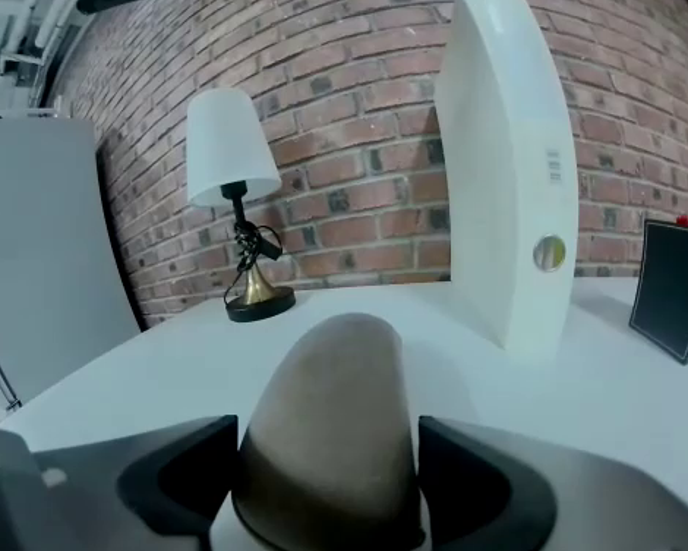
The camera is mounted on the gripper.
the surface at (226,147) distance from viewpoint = 28.1 centimeters
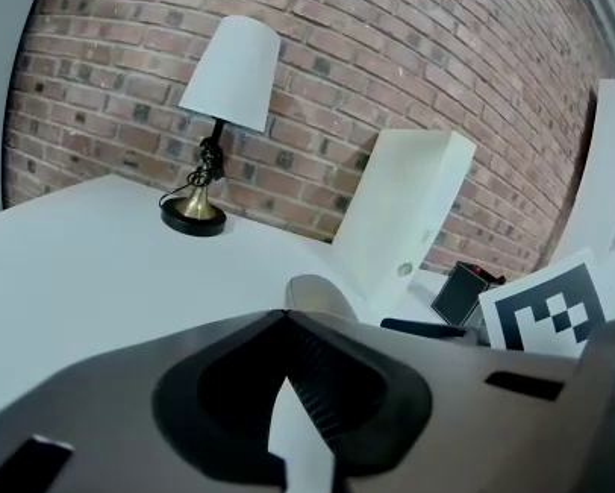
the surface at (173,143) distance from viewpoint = 44.9 centimeters
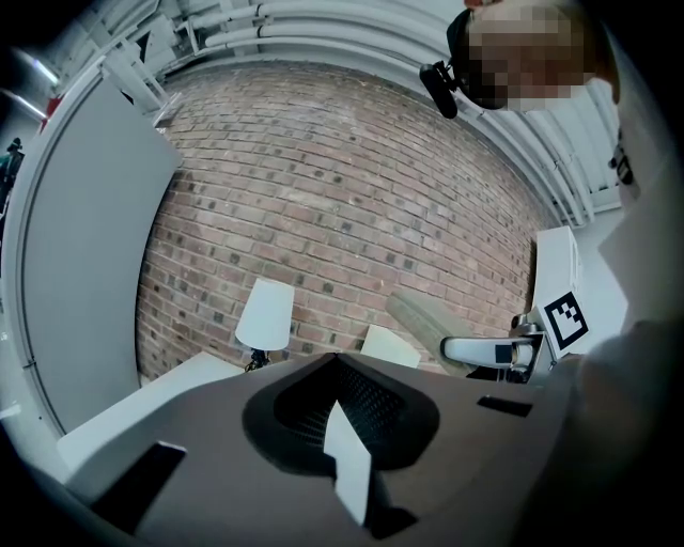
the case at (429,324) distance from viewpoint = 18.5 centimeters
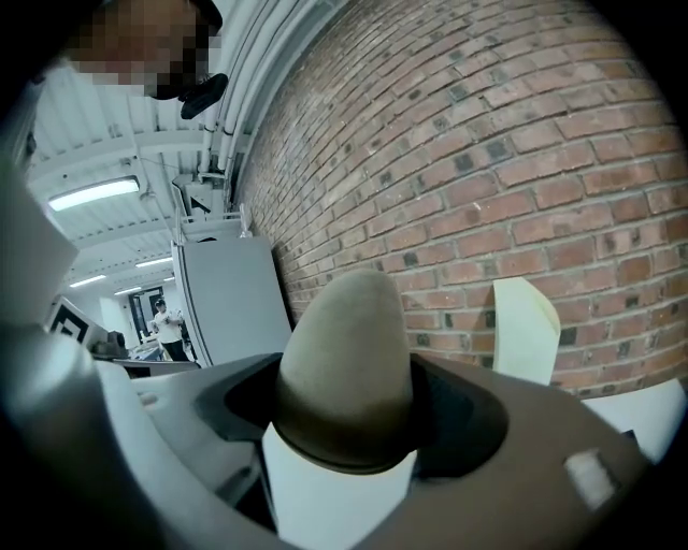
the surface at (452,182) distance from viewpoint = 30.1 centimeters
